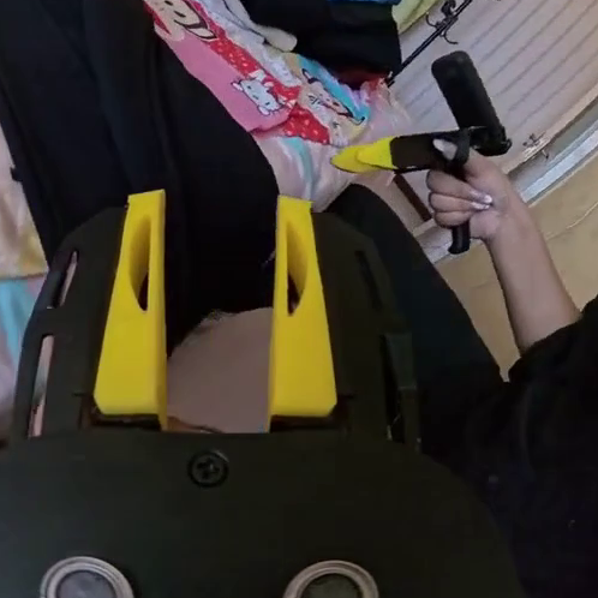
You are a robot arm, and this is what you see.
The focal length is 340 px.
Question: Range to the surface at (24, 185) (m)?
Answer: About 0.16 m.

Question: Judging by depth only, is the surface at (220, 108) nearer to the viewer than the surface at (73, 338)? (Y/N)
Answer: N.

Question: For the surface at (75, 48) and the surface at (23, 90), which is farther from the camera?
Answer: The surface at (75, 48).

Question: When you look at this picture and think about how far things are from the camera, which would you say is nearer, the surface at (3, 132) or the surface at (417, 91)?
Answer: The surface at (3, 132).

